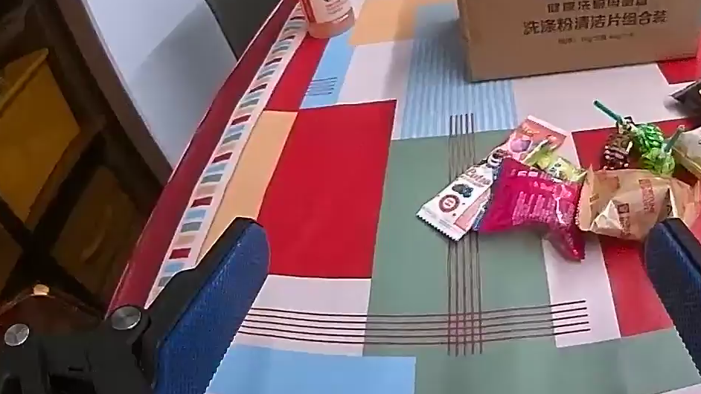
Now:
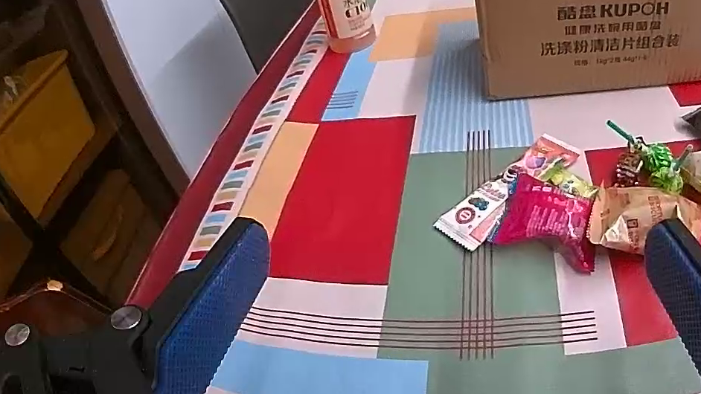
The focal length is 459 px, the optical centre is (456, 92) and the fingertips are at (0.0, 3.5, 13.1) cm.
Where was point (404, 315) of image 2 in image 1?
[389, 310]
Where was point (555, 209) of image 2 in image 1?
[542, 194]
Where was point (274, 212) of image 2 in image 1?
[255, 205]
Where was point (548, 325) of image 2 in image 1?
[539, 317]
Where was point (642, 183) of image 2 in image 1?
[632, 165]
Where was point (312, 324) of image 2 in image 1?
[298, 322]
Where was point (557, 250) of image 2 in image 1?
[546, 237]
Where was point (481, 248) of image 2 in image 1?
[467, 237]
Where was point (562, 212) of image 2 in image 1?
[550, 198]
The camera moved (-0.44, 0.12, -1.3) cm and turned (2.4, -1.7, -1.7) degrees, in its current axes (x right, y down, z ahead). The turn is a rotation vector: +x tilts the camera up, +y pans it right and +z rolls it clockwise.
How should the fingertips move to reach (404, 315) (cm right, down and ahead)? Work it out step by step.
Match in image 1: (389, 310)
Lens distortion: too large to triangulate
Depth ≈ 26.1 cm
Right of the camera ≈ -3.2 cm
Down from the camera ≈ 13.9 cm
Offset = (right, down, depth) - fingertips = (-3.2, 13.9, 26.1) - (0.0, 3.5, 13.1) = (-3.2, 10.4, 13.0) cm
Between the fingers? no
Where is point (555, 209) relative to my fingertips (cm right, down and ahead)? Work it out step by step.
Match in image 1: (542, 194)
Lens distortion: small
Corrected for the turn = (542, 194) rotated by (-2.4, 1.7, 1.7) degrees = (554, 218)
Parallax in y = 218 - 209 = 9 px, too small to triangulate
Depth ≈ 28.2 cm
Right of the camera ≈ 6.4 cm
Down from the camera ≈ 7.4 cm
Offset = (right, down, depth) - fingertips = (6.4, 7.4, 28.2) - (0.0, 3.5, 13.1) = (6.4, 3.9, 15.1) cm
Between the fingers? no
